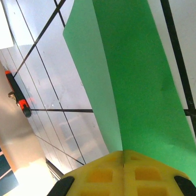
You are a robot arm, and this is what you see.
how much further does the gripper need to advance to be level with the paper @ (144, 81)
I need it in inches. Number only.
0.7
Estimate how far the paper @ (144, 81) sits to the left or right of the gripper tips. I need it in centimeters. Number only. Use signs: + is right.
1.2
